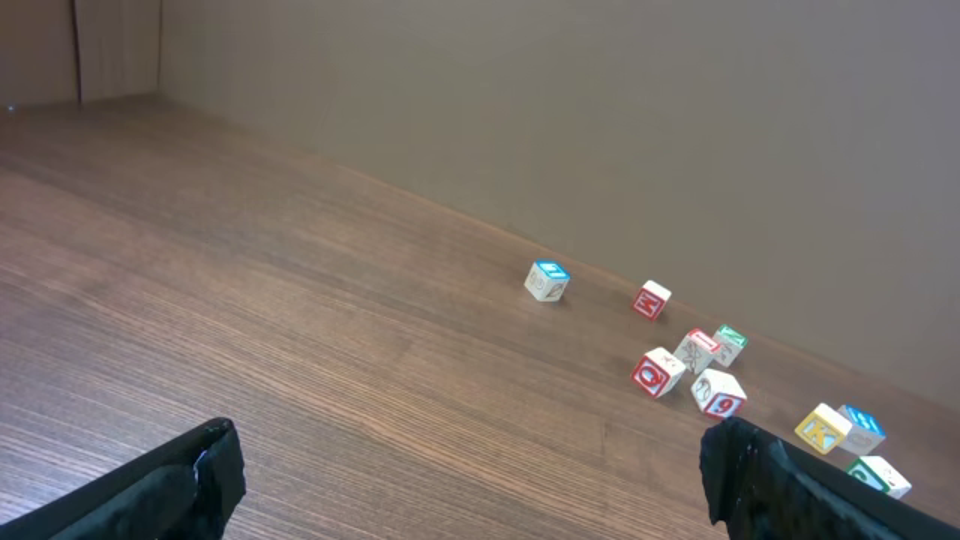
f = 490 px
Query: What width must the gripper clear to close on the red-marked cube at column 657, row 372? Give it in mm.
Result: approximately 33 millimetres
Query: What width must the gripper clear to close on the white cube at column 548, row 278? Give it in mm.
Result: approximately 39 millimetres
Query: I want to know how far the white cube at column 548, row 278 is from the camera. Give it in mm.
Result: approximately 497 millimetres
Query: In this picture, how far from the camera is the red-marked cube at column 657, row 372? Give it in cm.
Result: approximately 42.5 centimetres
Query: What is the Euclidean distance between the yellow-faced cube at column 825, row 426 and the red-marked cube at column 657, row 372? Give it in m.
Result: approximately 0.167 metres
